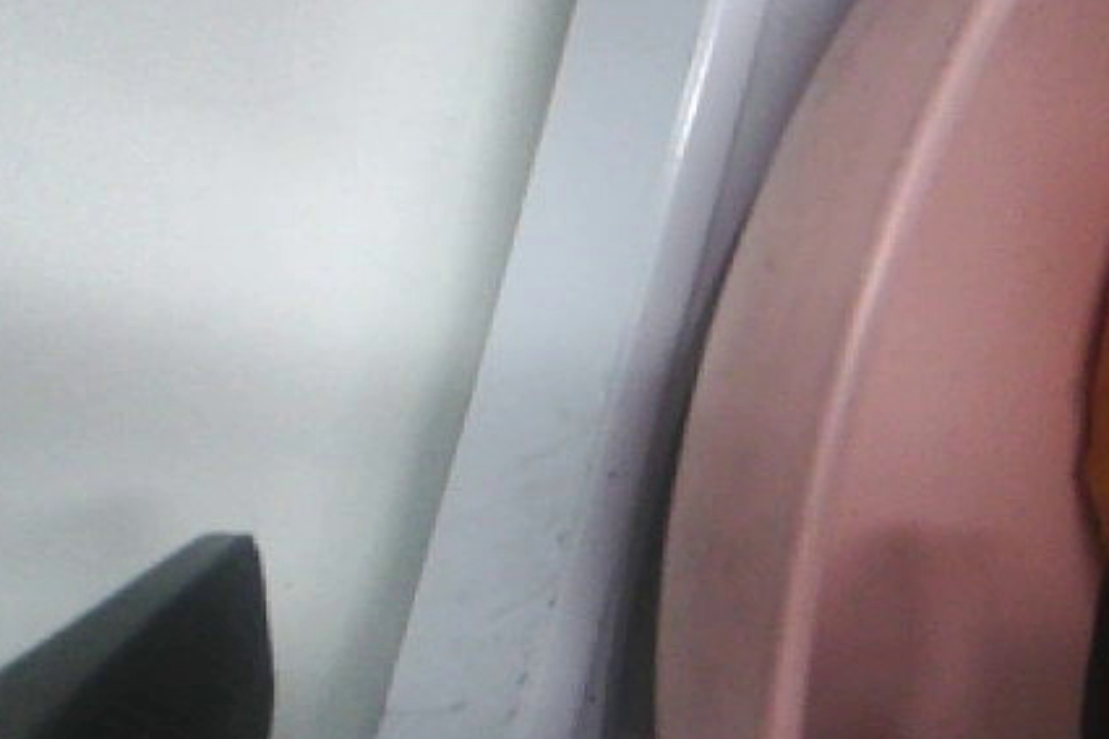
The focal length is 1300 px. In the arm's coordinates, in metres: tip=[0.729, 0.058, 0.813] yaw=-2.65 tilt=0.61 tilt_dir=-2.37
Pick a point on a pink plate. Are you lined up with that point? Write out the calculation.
Pink plate: at (880, 591)
Going straight down, the gripper lands at: (406, 453)
Gap right in the picture ≈ 0.038 m
Gap up in the picture ≈ -0.010 m
Picture right, in the arm's axes = (cos(yaw), sin(yaw)) = (cos(-2.65), sin(-2.65)) = (-0.882, -0.472)
Picture up, in the arm's axes = (-sin(yaw), cos(yaw)) = (0.472, -0.882)
Move = gap right × picture right + gap up × picture up = 0.038 × (-0.882, -0.472) + (-0.010) × (0.472, -0.882) = (-0.038, -0.009) m
Goal = tip + move = (0.729, 0.058) + (-0.038, -0.009) = (0.691, 0.049) m
Length of the move = √((-0.038)² + (-0.009)²) = 0.039 m
Lined up (within 0.02 m)? 0.039 ≥ 0.02, so no
